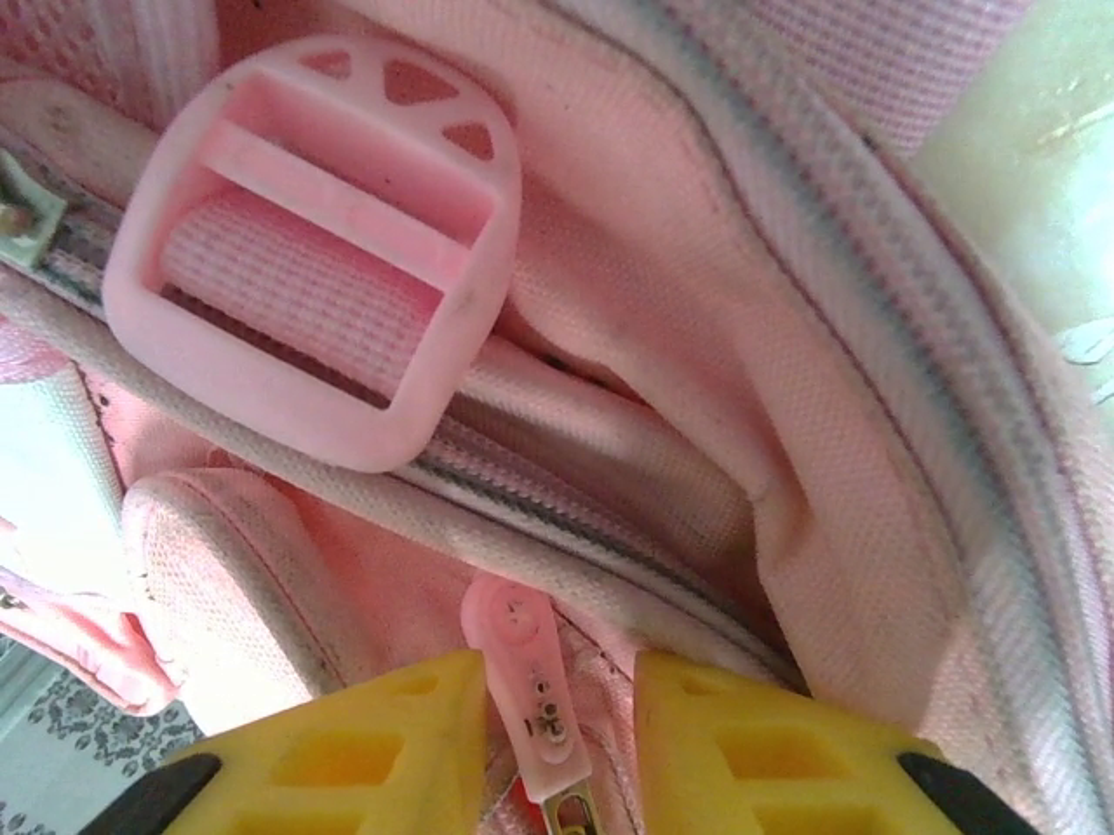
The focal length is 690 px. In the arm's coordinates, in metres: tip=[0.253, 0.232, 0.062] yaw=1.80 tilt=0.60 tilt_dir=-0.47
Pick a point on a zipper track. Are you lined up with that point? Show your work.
Zipper track: pixel (577, 522)
Where the gripper would land if it went straight down: (562, 683)
Error right in the picture ≈ -0.004 m
Error up in the picture ≈ 0.023 m
Picture right, in the arm's axes = (cos(yaw), sin(yaw)) = (cos(1.80), sin(1.80)) = (-0.227, 0.974)
Picture up, in the arm's axes = (-sin(yaw), cos(yaw)) = (-0.974, -0.227)
Move = error right × picture right + error up × picture up = -0.004 × (-0.227, 0.974) + 0.023 × (-0.974, -0.227) = (-0.021, -0.009) m
Target = tip + move = (0.253, 0.232) + (-0.021, -0.009) = (0.232, 0.223) m
Distance to move = √((-0.021)² + (-0.009)²) = 0.023 m
Lined up (within 0.02 m)? 0.023 ≥ 0.02, so no
